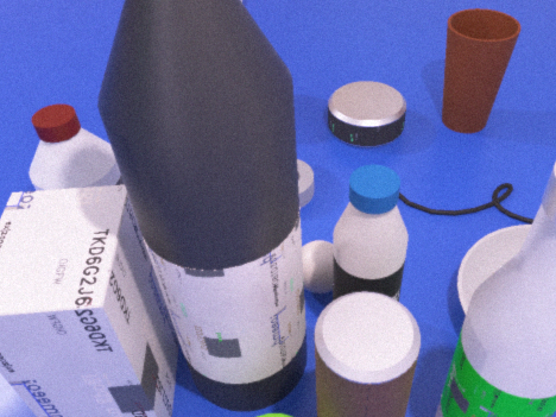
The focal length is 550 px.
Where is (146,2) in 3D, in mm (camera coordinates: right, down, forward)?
(-49, -77, 211)

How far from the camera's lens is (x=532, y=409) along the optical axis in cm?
26.4

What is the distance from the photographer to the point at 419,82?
2.214 ft

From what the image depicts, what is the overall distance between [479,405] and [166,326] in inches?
8.50

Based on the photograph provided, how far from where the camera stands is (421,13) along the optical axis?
2.657ft

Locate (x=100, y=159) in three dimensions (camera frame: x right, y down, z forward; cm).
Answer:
(-13.3, -3.7, 42.3)

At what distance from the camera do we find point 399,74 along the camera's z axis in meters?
0.691

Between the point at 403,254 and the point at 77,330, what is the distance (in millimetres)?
193

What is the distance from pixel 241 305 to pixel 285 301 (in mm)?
32

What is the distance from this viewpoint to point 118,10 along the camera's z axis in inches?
34.17

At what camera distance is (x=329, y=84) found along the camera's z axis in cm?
68.2

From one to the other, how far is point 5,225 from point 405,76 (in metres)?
0.518

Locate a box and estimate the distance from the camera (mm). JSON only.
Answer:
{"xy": [77, 317], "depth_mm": 271}

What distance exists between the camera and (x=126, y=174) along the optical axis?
0.253 meters

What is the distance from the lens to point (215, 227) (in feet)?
0.840

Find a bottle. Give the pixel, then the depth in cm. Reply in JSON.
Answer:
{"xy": [210, 168], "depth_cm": 23.2}

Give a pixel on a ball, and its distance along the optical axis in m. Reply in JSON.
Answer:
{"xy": [317, 266], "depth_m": 0.425}
